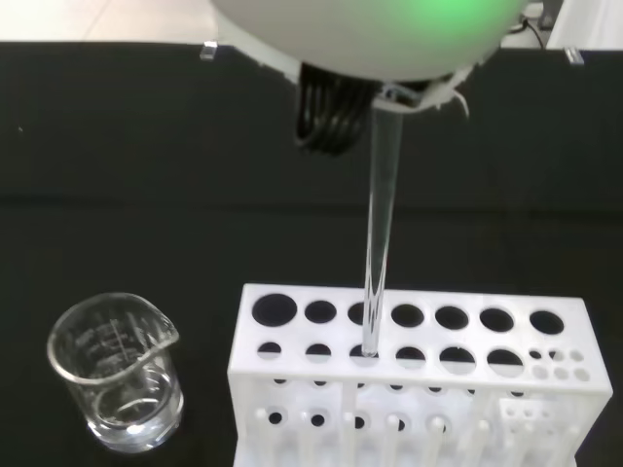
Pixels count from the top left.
* **depth excess of point column 47, row 298 over point column 581, row 391:** 0.162m
* **point column 7, row 55 depth value:** 0.818m
* **point column 606, row 430 z distance from camera:** 0.427m
* **3D distance between point column 7, row 55 and point column 606, row 430:** 0.832m
* **point column 115, row 192 distance from viewpoint:** 0.614m
* **point column 68, row 429 depth:** 0.427m
